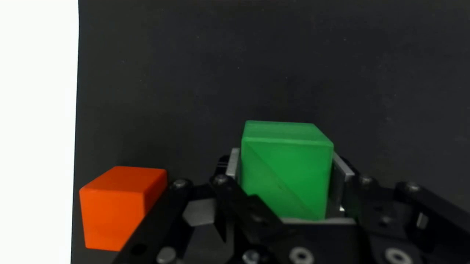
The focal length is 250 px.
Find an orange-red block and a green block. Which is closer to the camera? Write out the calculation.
Orange-red block: pixel (119, 195), depth ~ 17.8 cm
Green block: pixel (286, 147), depth ~ 13.9 cm
Compare the depths: 13.9 < 17.8
Closer: green block
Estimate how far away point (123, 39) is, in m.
0.206
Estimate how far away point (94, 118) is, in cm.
22.5
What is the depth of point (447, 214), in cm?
9.9
